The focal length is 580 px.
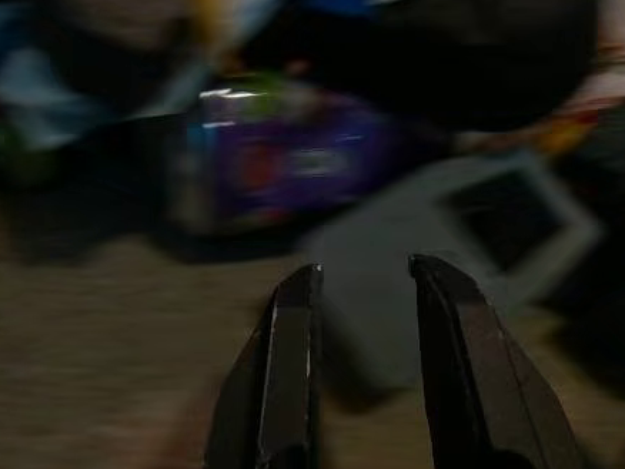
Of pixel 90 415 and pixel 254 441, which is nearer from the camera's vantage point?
pixel 254 441

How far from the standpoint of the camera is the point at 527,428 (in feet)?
0.229

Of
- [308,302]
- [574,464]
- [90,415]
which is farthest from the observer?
[90,415]

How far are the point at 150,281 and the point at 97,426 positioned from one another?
46mm

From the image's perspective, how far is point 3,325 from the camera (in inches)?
6.37

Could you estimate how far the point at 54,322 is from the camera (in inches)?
6.53

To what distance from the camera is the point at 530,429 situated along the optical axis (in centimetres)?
7.0

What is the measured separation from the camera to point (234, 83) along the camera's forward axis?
176 millimetres

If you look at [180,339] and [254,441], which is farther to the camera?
[180,339]

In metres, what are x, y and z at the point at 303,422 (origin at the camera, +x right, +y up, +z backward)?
(-0.001, -0.022, -0.071)

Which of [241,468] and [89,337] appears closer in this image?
[241,468]

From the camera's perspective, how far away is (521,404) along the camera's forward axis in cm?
7.3

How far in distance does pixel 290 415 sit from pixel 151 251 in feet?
0.414

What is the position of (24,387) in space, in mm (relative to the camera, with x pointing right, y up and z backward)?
(-73, -38, -151)

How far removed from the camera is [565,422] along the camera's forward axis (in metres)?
0.072

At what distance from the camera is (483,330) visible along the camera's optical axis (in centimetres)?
8.4

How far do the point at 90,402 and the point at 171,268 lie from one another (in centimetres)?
4.7

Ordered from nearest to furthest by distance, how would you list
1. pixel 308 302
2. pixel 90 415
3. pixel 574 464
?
pixel 574 464 < pixel 308 302 < pixel 90 415

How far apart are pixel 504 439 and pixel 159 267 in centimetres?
13.6

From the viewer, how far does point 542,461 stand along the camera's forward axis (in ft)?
0.218

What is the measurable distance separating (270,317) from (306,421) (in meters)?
0.021

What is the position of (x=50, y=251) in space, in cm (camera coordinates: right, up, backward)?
(-8.0, -0.5, -18.0)
